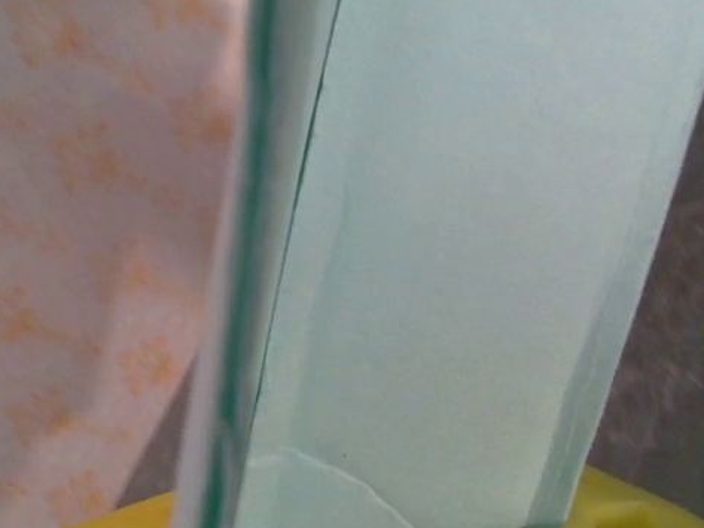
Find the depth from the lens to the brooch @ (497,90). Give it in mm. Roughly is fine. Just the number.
Not visible.
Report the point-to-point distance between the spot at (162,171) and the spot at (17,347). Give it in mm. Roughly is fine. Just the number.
183
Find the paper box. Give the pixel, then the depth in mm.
(482,213), 56 millimeters
